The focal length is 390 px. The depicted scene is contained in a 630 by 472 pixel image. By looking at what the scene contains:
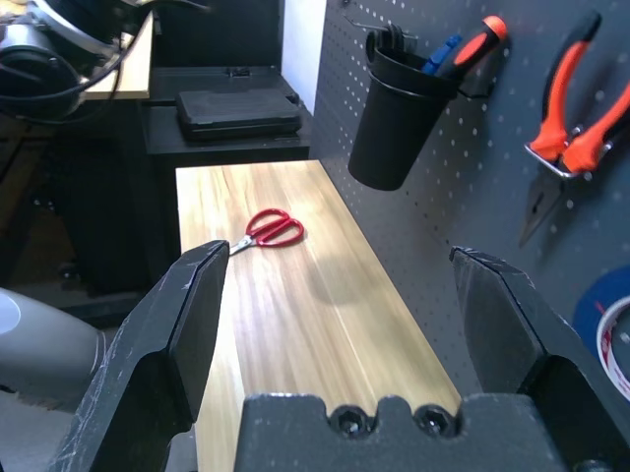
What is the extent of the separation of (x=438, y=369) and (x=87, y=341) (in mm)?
429

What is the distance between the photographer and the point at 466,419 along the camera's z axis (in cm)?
5.8

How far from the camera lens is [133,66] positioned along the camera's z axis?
82.3cm

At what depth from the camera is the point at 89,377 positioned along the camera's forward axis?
47.2 centimetres

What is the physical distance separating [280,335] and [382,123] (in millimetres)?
281

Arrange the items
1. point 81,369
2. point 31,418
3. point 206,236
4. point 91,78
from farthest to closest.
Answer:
1. point 31,418
2. point 206,236
3. point 81,369
4. point 91,78

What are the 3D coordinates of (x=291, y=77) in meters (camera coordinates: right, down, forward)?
(-0.067, -0.607, 1.463)

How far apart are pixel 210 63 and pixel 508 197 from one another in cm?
153.3

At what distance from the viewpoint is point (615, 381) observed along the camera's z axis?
0.837 ft

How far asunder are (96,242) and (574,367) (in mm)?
1218

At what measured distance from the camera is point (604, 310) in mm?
267

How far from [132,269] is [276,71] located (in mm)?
997

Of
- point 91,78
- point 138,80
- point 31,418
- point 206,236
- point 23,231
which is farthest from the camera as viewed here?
point 23,231

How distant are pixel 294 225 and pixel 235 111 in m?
0.595

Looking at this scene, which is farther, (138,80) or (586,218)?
(138,80)

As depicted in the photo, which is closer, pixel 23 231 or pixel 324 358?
pixel 324 358

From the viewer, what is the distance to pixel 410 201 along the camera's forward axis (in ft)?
1.663

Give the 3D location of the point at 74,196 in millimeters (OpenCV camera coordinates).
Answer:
(-602, -108, 992)

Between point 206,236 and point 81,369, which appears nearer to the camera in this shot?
point 81,369

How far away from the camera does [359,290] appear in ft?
1.846

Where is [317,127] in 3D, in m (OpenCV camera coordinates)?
(0.017, -0.239, 0.838)

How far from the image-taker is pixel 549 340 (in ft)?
0.259

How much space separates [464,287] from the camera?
0.383ft
